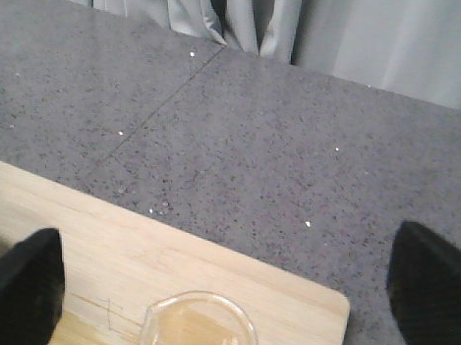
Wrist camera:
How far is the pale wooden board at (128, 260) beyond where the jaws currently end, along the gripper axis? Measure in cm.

15.2 cm

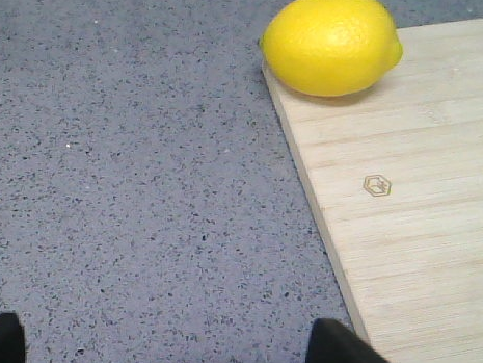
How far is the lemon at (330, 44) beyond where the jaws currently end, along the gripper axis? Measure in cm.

23.4 cm

